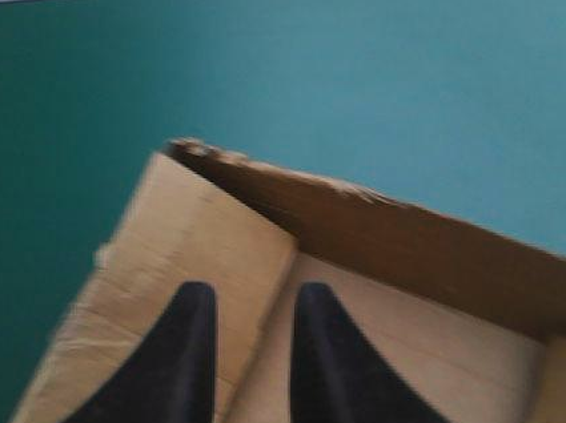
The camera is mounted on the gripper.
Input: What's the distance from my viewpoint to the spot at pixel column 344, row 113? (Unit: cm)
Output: 45.7 cm
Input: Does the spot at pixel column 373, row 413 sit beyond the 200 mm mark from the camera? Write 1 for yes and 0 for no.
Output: 0
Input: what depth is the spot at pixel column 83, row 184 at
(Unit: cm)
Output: 48.8 cm
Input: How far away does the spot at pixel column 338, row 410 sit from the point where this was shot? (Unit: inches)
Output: 3.2 in
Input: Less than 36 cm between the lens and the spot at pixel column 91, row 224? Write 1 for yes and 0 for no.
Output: 0
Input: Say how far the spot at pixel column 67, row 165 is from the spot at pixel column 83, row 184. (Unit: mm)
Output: 23 mm
